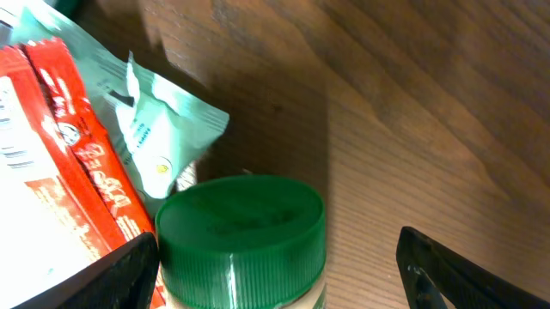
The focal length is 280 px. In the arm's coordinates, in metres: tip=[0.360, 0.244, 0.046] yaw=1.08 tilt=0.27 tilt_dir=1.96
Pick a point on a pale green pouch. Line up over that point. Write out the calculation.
Pale green pouch: pixel (163, 124)
Where the gripper would land: (271, 255)
Error right in the picture: about -0.039 m
Error up in the picture: about 0.041 m
Picture right, in the arm's axes = (cos(yaw), sin(yaw)) = (cos(1.08), sin(1.08)) = (0.471, 0.882)
Picture up, in the arm's axes = (-sin(yaw), cos(yaw)) = (-0.882, 0.471)
Move = error right * picture right + error up * picture up = -0.039 * (0.471, 0.882) + 0.041 * (-0.882, 0.471) = (-0.055, -0.015) m
Target = tip + move = (0.360, 0.244) + (-0.055, -0.015) = (0.305, 0.229) m
Length of the move = sqrt((-0.055)^2 + (-0.015)^2) = 0.057 m
Lined up already (within 0.02 m)? 0.057 >= 0.02, so no
